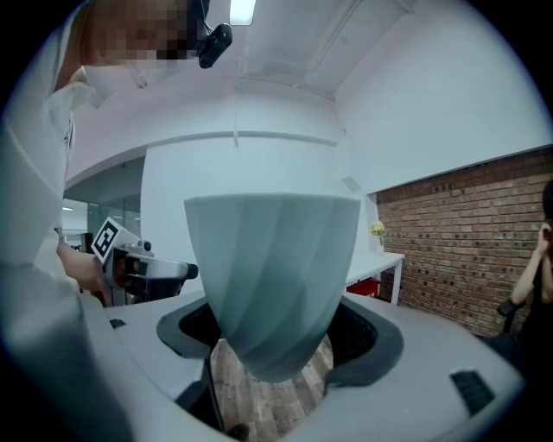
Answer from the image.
Operator: Report the depth value at the ribbed pale-teal cup located at (272, 260). Answer in a sentence.
Robot: The camera is 5 cm from the ribbed pale-teal cup located at (272, 260).
Operator: is the spot at (176, 238) further away than 190 cm from cam
Robot: no
Operator: How far does the camera sit from the spot at (165, 220)? Tell me briefly.
Robot: Close to 100 cm.
Operator: Check: the spot at (218, 134) nearer than 60 cm to camera?
Robot: no
Operator: distance between the spot at (218, 134) and the ribbed pale-teal cup located at (272, 260)? Tell me briefly.
Robot: ~156 cm
Operator: Depth to the spot at (304, 108), please. Answer in a sentence.
Robot: I'd say 135 cm.
Operator: Estimate the true distance between the spot at (165, 220) and the spot at (356, 115). Tell me briefly.
Robot: 241 cm
